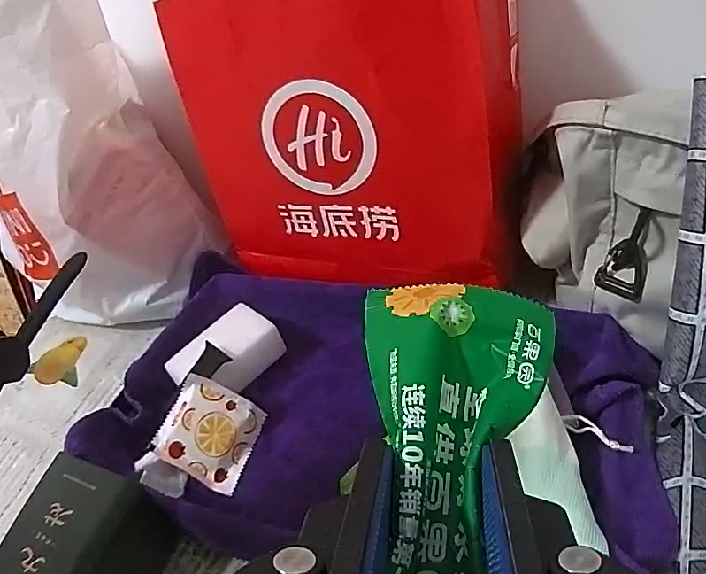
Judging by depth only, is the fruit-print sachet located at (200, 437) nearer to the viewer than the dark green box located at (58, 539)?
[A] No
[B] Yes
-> [A]
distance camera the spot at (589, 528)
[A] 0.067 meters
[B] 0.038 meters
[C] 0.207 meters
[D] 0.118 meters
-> [C]
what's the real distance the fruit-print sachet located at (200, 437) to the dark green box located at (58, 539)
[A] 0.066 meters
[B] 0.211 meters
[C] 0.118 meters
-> [C]
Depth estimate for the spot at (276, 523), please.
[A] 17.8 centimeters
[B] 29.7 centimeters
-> [B]
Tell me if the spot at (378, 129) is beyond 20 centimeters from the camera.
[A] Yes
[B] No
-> [A]
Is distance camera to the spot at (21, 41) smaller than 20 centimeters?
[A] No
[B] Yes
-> [A]
